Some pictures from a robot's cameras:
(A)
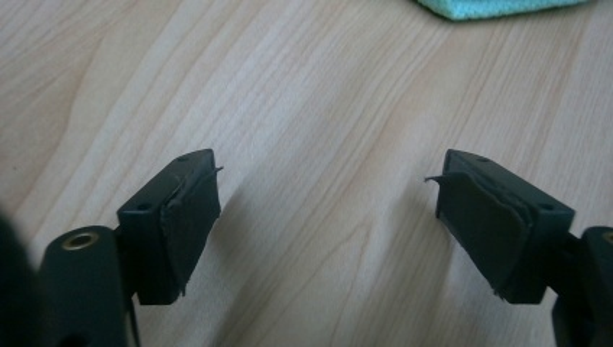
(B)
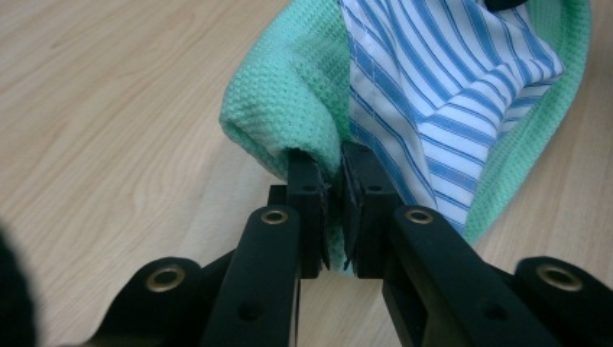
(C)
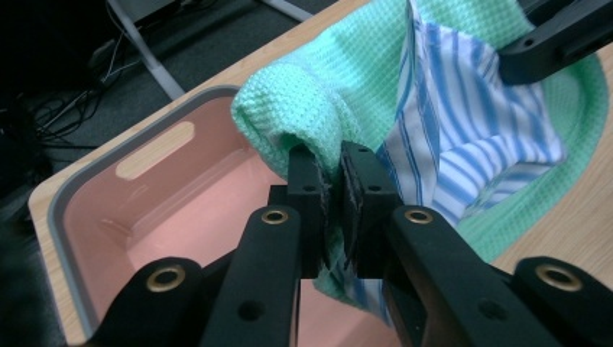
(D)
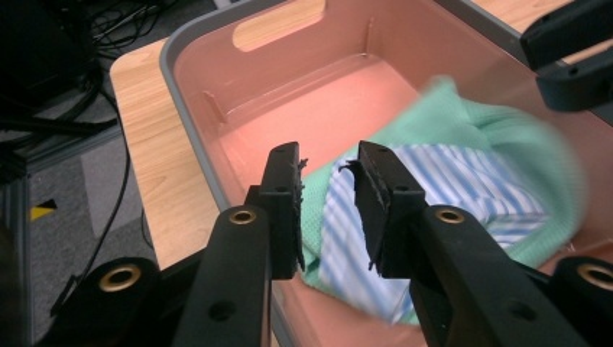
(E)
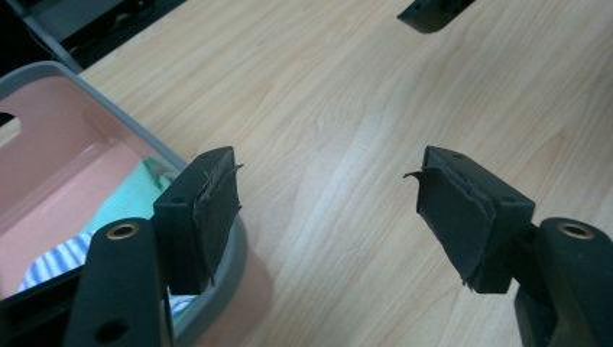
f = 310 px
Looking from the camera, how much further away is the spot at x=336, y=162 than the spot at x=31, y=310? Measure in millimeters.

In this image, the spot at x=336, y=162 is behind the spot at x=31, y=310 by roughly 190 millimetres.

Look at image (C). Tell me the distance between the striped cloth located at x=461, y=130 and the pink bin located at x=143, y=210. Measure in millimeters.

The vector from the striped cloth located at x=461, y=130 to the pink bin located at x=143, y=210 has a length of 313 millimetres.

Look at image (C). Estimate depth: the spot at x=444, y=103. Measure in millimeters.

Along the camera's viewing axis, the spot at x=444, y=103 is 129 millimetres out.

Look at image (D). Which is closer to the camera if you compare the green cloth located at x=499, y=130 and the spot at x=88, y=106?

In the depth comparison of the green cloth located at x=499, y=130 and the spot at x=88, y=106, the closer one is the green cloth located at x=499, y=130.

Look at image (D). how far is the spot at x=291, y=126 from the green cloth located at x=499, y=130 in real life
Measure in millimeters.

As the crow flies, the green cloth located at x=499, y=130 to the spot at x=291, y=126 is 157 millimetres.

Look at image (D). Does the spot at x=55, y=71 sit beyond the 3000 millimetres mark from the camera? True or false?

false

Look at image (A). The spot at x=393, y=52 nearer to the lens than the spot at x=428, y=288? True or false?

false

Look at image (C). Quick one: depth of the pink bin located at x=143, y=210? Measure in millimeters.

The range from the camera to the pink bin located at x=143, y=210 is 328 millimetres.

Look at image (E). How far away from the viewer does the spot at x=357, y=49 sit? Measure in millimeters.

The distance between the lens and the spot at x=357, y=49 is 323 millimetres.

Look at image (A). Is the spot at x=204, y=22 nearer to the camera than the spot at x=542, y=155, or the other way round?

Of the spot at x=542, y=155 and the spot at x=204, y=22, the one in front from the camera's view is the spot at x=542, y=155.

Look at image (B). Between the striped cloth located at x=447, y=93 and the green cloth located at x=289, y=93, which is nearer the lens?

Looking at the green cloth located at x=289, y=93 and the striped cloth located at x=447, y=93, the camera sits closer to the green cloth.

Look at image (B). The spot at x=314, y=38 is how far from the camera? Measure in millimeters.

From the lens, the spot at x=314, y=38 is about 105 millimetres away.

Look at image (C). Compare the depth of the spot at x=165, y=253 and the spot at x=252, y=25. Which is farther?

Between the spot at x=165, y=253 and the spot at x=252, y=25, the object deeper in the scene is the spot at x=252, y=25.

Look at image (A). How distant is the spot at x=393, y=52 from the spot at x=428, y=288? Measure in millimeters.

The segment joining the spot at x=428, y=288 and the spot at x=393, y=52 has a length of 92 millimetres.

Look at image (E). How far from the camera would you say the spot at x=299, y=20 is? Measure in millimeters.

The z-distance from the camera to the spot at x=299, y=20 is 372 millimetres.

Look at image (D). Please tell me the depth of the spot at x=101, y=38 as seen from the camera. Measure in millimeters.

The estimated depth of the spot at x=101, y=38 from the camera is 1474 millimetres.

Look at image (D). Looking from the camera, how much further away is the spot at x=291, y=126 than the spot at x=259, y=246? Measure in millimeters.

Relative to the camera, the spot at x=291, y=126 is deeper than the spot at x=259, y=246 by 210 millimetres.

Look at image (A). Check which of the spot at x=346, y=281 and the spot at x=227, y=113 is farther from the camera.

Of the spot at x=346, y=281 and the spot at x=227, y=113, the one sitting further away is the spot at x=227, y=113.

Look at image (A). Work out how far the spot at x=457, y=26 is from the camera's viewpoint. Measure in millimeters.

The spot at x=457, y=26 has a depth from the camera of 135 millimetres.

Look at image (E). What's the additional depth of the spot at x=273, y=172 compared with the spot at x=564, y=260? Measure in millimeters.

The distance from the camera to the spot at x=273, y=172 exceeds that to the spot at x=564, y=260 by 199 millimetres.

